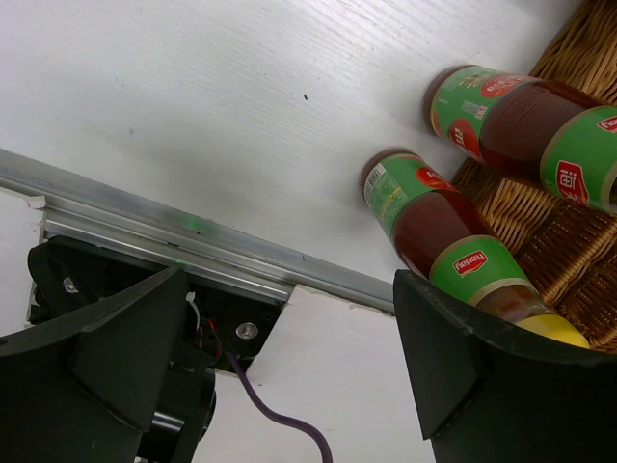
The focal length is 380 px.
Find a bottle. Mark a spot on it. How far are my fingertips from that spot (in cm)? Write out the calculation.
Where the fingertips would meet: at (287, 277), depth ≈ 14.9 cm
Bottle: at (541, 132), depth ≈ 16.7 cm
Forward = object depth - fingertip depth = 16.7 - 14.9 = 1.8 cm
Right of the fingertips ≈ 11.2 cm
Down from the fingertips ≈ -6.2 cm
Total distance = √(forward² + right² + down²) = √(1.8² + 11.2² + (-6.2)²) = 12.9 cm
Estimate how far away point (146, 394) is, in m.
0.116
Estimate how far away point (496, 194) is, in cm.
23.9
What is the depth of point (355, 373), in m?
0.404
